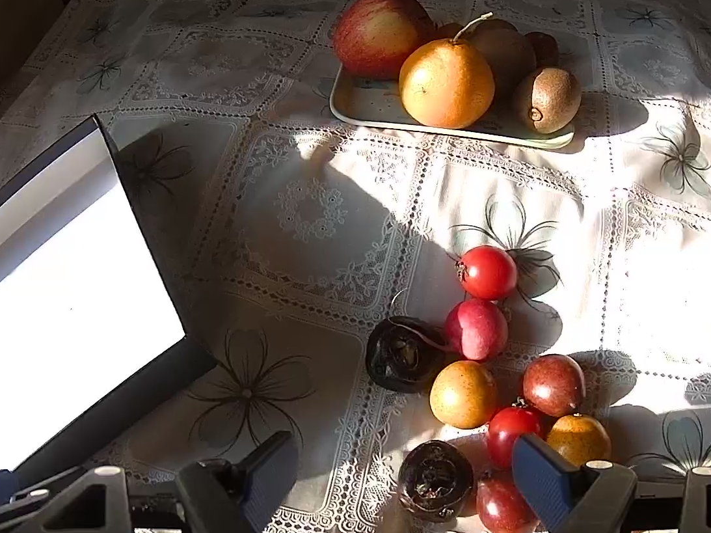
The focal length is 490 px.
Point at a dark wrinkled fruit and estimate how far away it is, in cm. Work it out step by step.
Location: (437, 480)
Edge pixels: (415, 514), (455, 447)
Apparent size = √((455 − 415)² + (514 − 447)²) = 78 px
Physical size ≈ 4.0 cm
Depth = focal length × physical size / apparent size = 490 × 4.0 / 78 = 25.1 cm
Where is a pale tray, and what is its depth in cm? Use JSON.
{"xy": [371, 106], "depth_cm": 34.0}
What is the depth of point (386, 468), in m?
0.25
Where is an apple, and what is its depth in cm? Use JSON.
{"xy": [380, 31], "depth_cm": 29.7}
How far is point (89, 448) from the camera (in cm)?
20.7
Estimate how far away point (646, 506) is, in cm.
8.0
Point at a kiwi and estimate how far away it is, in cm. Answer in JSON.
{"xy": [548, 98], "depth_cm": 30.2}
